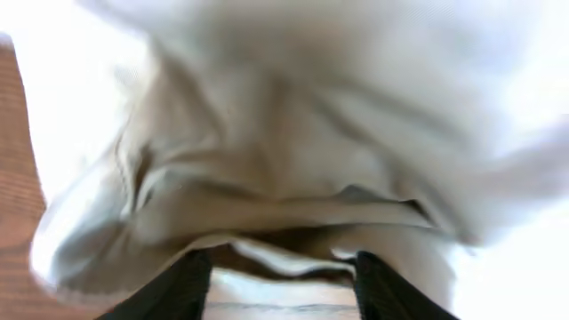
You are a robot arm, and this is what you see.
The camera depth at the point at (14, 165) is 13.8cm.
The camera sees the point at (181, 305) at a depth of 7.2cm.
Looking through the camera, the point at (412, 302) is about 6.1cm away.
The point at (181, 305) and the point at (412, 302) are 5.4cm apart.
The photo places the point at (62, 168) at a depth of 13.3cm.
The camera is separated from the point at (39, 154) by 13.3cm.
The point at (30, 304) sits 16.6cm from the camera.
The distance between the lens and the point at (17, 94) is 12.7cm.
